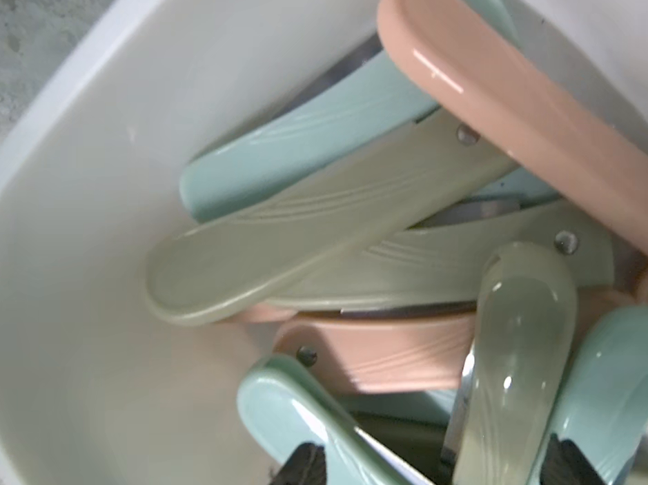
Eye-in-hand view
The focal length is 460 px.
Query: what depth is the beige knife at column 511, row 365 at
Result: ~11 cm
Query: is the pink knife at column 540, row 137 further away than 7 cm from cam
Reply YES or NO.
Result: YES
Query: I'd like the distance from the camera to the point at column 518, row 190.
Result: ~11 cm
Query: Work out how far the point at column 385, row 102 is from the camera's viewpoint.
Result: ~11 cm
